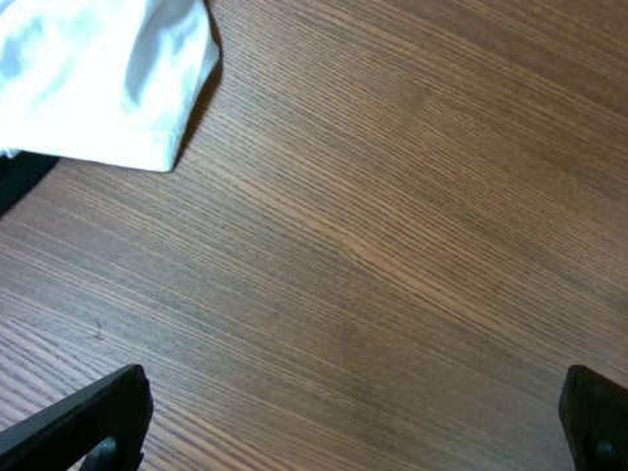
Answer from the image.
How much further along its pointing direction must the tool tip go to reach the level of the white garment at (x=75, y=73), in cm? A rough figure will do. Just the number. 14
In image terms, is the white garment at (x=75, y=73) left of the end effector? Yes
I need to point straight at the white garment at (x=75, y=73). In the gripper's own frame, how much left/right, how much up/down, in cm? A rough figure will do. 13 to the left, then 5 up
